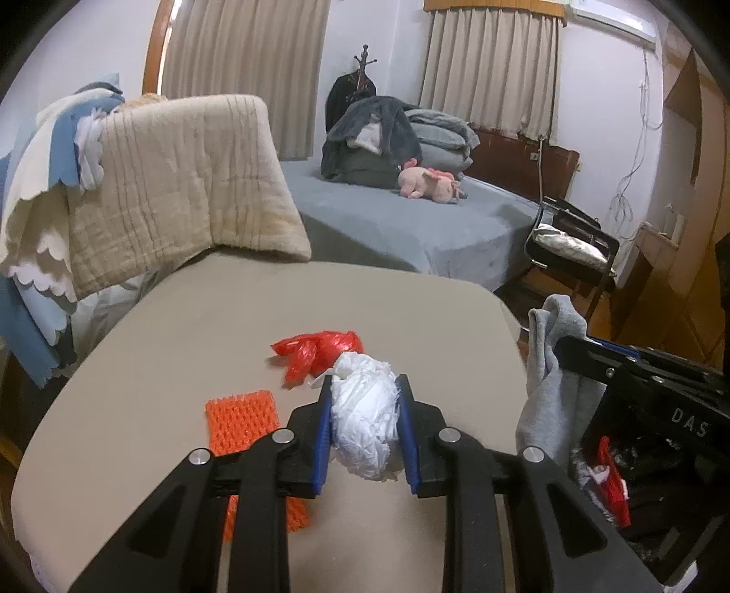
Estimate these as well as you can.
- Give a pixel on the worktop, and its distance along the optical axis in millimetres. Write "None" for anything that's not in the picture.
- (192, 319), 320 millimetres
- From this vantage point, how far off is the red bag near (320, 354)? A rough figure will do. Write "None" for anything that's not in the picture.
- About 269 millimetres from the camera.
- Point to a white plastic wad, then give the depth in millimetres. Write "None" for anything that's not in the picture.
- (365, 422), 91 millimetres
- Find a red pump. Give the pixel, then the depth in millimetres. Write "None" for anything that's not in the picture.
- None
